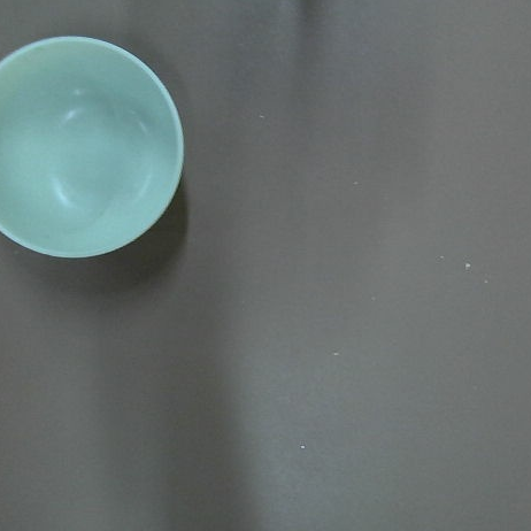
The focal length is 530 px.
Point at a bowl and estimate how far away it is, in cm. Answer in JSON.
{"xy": [72, 137], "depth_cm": 37.5}
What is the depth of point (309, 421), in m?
0.39
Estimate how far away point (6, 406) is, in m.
0.38
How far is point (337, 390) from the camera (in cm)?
38.7
